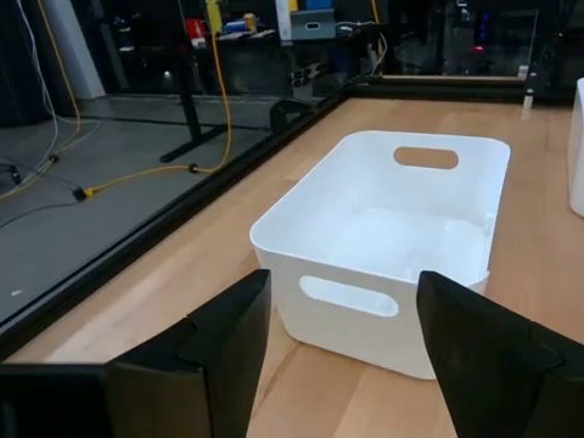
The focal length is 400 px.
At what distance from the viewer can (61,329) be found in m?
0.31

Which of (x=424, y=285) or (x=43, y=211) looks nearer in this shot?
(x=424, y=285)

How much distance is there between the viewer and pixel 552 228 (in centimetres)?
33.7

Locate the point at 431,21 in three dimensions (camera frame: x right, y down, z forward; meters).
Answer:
(0.836, -1.186, 2.320)

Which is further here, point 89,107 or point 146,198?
point 89,107

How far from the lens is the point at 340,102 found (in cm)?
74.1

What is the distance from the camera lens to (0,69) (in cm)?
364.4

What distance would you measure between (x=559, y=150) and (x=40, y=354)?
572 millimetres

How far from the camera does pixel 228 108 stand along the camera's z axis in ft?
11.95

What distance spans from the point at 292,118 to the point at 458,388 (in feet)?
2.02

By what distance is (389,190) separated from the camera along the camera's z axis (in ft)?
1.25

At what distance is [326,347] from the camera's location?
0.26m

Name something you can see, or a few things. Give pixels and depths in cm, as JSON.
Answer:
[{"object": "white bin", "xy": [387, 243], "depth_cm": 34.8}]

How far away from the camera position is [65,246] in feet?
6.81

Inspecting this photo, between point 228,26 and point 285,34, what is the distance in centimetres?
66.2

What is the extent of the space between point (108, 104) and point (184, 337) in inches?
204.35

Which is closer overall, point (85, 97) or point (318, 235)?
point (318, 235)

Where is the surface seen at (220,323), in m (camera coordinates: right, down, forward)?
(-0.013, 0.019, 0.074)
